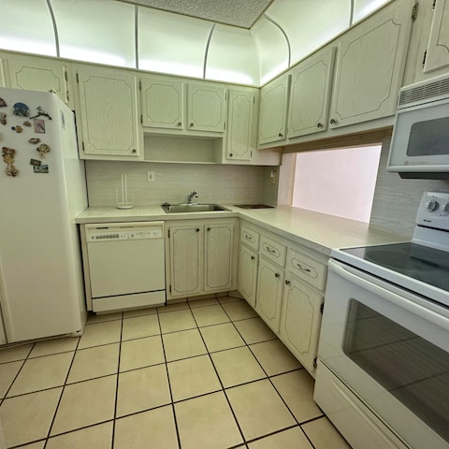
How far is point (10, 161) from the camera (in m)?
1.484
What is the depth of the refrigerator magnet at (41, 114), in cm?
149.5
